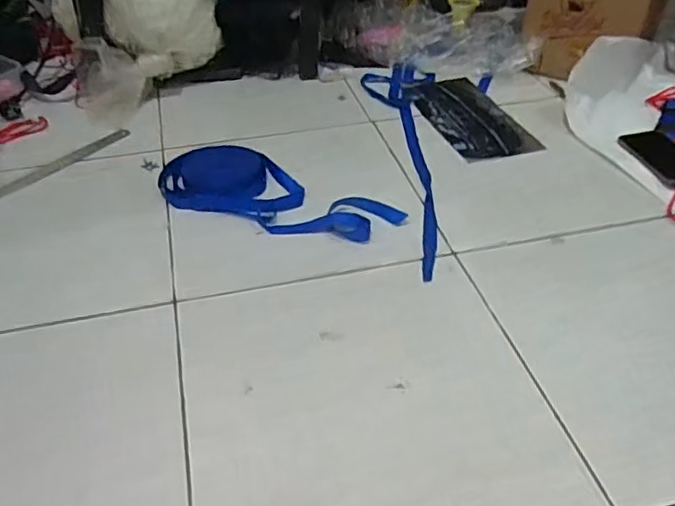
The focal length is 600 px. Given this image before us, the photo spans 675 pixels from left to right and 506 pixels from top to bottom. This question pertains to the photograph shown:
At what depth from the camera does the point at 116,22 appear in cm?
114.5

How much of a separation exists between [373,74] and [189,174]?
1.645ft

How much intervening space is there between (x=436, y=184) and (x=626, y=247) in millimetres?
299

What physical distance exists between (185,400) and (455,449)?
0.307 m

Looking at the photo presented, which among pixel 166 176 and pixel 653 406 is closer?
pixel 653 406

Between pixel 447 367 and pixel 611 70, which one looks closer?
pixel 447 367

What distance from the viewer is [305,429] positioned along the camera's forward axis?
2.140 ft

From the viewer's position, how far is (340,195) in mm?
981

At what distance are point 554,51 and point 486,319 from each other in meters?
0.741

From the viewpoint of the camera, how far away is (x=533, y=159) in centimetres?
105.6

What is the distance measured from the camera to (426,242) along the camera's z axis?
0.899 metres

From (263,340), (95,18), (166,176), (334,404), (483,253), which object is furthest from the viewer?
(95,18)

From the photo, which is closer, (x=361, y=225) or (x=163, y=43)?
(x=361, y=225)

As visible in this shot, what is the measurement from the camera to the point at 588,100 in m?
1.151

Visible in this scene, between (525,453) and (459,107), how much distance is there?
2.455 feet

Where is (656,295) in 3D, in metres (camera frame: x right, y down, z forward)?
(0.418, 0.056, 0.803)

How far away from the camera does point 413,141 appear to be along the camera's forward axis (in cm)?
111.1

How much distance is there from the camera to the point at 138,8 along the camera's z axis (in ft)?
3.692

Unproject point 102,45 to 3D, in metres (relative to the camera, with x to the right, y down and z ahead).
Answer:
(-0.438, -0.387, 1.100)

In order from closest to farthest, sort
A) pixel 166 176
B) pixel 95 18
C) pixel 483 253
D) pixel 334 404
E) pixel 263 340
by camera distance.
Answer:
pixel 334 404 → pixel 263 340 → pixel 483 253 → pixel 166 176 → pixel 95 18

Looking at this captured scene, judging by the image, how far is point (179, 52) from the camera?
1.191 metres

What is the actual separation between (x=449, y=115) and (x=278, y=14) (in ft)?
1.342

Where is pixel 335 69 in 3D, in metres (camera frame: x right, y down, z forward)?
(-0.005, -0.402, 1.310)
